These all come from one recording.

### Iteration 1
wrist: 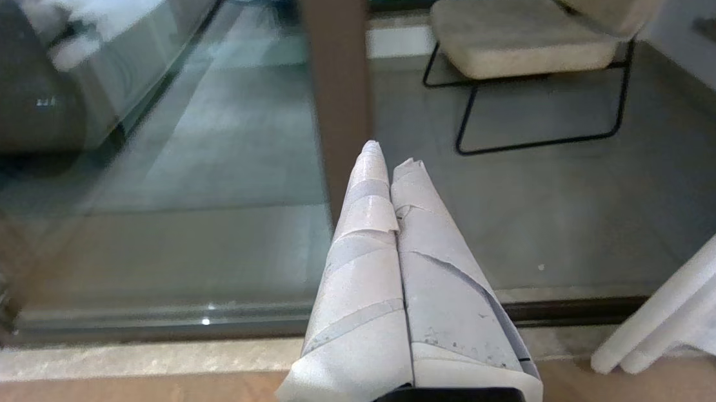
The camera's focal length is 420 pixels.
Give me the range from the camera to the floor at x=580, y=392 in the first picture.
Its depth is about 3 ft.

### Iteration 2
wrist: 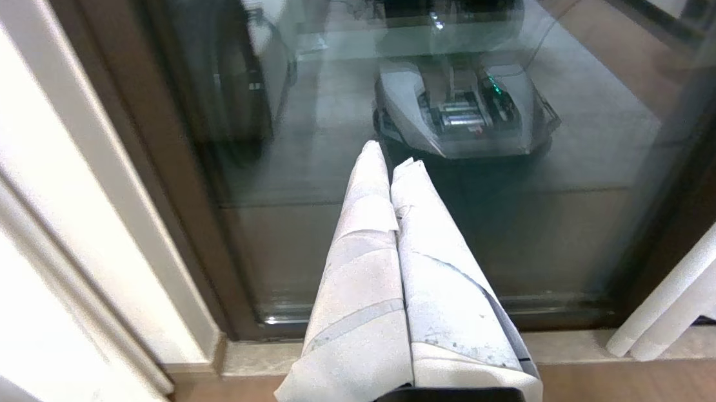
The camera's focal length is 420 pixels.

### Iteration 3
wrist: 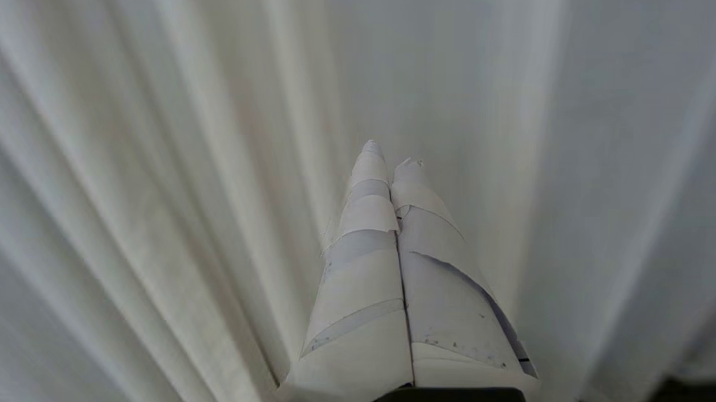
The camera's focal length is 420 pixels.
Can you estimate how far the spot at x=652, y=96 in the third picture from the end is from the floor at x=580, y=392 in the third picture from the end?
Estimated: 5 ft.
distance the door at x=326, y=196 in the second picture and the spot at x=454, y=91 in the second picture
About 1 ft.
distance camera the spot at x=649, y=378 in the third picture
It's 3 ft away.
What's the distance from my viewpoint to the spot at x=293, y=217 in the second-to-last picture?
3 ft or so.
